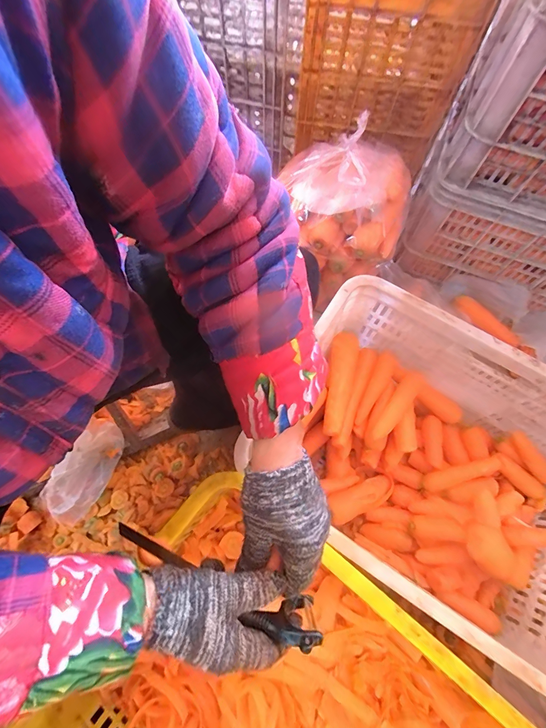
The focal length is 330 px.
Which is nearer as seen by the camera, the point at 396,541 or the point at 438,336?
the point at 438,336

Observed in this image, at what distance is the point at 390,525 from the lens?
612mm

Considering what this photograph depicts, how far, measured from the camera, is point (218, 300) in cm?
26.8

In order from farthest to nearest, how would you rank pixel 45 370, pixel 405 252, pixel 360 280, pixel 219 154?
pixel 405 252 → pixel 360 280 → pixel 219 154 → pixel 45 370

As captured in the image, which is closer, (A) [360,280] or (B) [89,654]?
(B) [89,654]

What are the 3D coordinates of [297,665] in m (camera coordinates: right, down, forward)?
(0.033, 0.398, 0.438)

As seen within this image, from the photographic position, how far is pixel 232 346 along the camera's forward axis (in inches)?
10.68

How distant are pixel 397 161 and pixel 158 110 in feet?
1.740

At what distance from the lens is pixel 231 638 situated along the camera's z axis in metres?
0.258

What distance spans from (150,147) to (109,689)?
665 mm

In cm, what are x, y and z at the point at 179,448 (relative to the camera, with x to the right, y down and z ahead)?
(-19.4, 17.6, 69.1)

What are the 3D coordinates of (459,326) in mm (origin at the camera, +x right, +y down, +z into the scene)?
(275, -55, 491)

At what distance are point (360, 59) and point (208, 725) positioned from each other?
1.021m

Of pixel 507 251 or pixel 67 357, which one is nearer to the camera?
pixel 67 357

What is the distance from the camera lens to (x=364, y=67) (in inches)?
21.67

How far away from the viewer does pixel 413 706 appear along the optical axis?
0.446 metres

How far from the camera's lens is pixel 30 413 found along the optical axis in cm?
19.7

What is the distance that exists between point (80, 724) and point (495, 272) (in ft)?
3.400

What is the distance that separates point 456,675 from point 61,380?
462 mm

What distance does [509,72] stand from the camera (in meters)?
0.445

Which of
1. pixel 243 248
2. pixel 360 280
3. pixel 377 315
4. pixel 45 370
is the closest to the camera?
pixel 45 370

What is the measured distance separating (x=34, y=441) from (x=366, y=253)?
53.4 centimetres

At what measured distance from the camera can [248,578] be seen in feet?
0.893
